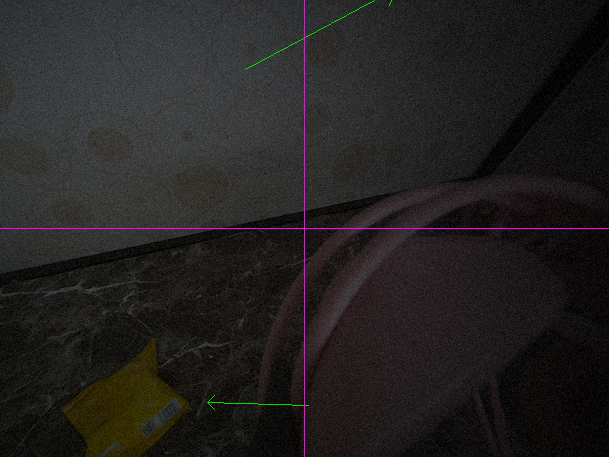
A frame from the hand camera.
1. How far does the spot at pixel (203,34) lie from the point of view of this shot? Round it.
~32 cm
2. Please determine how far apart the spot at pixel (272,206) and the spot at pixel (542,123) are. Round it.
~66 cm
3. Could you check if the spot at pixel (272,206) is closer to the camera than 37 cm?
no
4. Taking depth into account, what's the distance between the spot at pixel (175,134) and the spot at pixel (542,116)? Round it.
~80 cm
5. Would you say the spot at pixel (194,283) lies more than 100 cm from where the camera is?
no
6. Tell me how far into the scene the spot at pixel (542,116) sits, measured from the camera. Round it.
~62 cm
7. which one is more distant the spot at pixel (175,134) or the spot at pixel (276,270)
the spot at pixel (276,270)
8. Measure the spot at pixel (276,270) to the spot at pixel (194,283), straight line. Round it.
~16 cm
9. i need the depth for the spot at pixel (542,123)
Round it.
~62 cm
